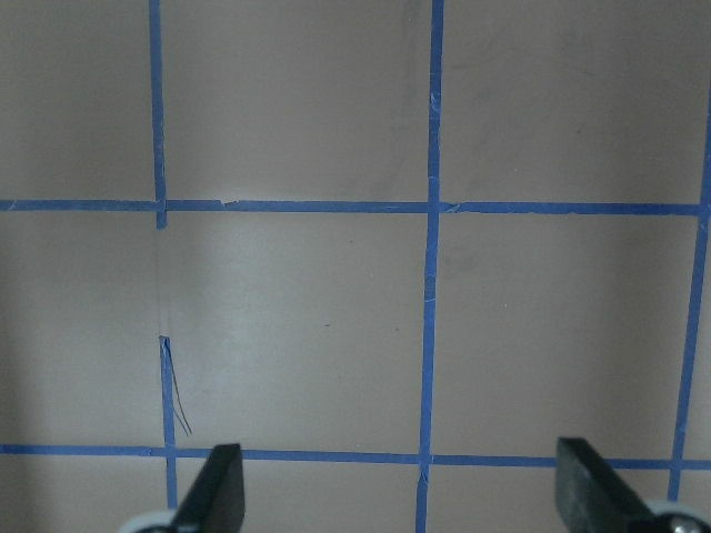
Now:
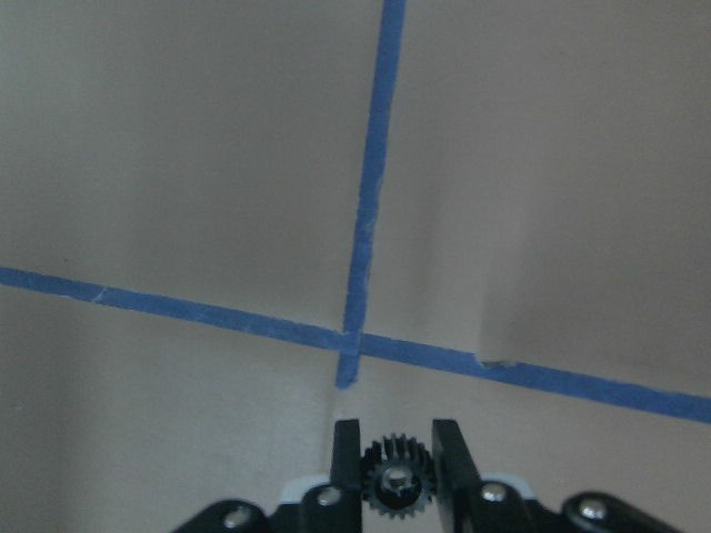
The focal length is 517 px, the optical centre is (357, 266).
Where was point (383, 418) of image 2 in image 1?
[183, 239]
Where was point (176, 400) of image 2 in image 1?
[71, 255]
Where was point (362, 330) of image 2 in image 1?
[166, 198]
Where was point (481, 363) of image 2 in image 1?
[223, 204]
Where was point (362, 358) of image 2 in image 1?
[168, 212]
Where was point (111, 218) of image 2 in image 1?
[13, 160]
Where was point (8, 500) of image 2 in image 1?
out of view
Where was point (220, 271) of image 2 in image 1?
[84, 180]
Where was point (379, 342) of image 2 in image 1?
[175, 203]
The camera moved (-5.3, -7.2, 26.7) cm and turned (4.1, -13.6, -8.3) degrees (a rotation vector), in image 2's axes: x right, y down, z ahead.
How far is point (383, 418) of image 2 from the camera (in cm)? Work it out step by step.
Match in image 1: (183, 239)
Lens distortion: small
Corrected for the turn = (183, 239) rotated by (-4.1, 13.6, 8.3) degrees = (314, 262)
Parallax in y = 262 - 418 = -156 px
Pixels from centre = 262 - 266 = -4 px
Depth = (focal length * move down - pixels from centre * move ahead) / parallax = (517 * (-7.2) - (-4) * 26.7) / (-156) = (-3722.4 - (-106.8)) / (-156) = -3615.6 / (-156) = 23.2 cm
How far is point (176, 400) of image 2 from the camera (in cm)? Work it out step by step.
Match in image 1: (71, 255)
Lens distortion: small
Corrected for the turn = (71, 255) rotated by (-4.1, 13.6, 8.3) degrees = (216, 262)
Parallax in y = 262 - 400 = -138 px
Pixels from centre = 262 - 266 = -4 px
Depth = (focal length * move down - pixels from centre * move ahead) / parallax = (517 * (-7.2) - (-4) * 26.7) / (-138) = (-3722.4 - (-106.8)) / (-138) = -3615.6 / (-138) = 26.2 cm
